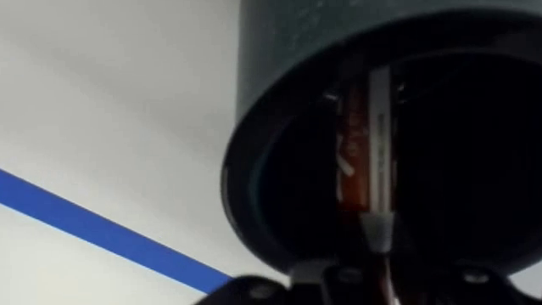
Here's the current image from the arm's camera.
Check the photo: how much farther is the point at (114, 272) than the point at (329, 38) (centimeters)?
About 22.3 centimetres.

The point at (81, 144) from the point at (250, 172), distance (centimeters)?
About 14.9 centimetres.

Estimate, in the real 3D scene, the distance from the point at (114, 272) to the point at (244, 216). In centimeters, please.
About 21.1 centimetres.

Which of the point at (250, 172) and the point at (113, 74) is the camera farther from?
The point at (113, 74).

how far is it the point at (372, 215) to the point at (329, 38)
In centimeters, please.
About 6.2 centimetres.

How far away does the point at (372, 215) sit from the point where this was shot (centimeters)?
About 16.7 centimetres.

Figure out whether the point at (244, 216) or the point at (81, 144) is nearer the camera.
The point at (244, 216).

